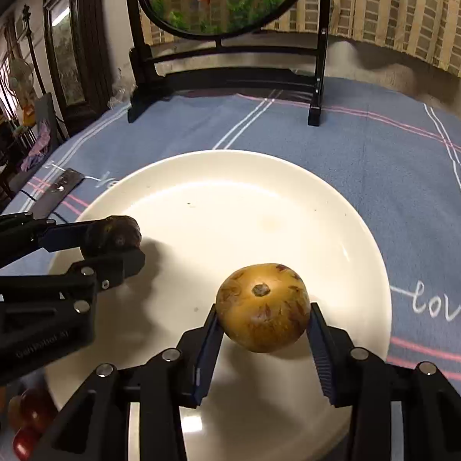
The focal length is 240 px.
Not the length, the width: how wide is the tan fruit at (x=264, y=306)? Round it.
approximately 4 centimetres
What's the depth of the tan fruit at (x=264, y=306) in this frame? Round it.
approximately 10 centimetres
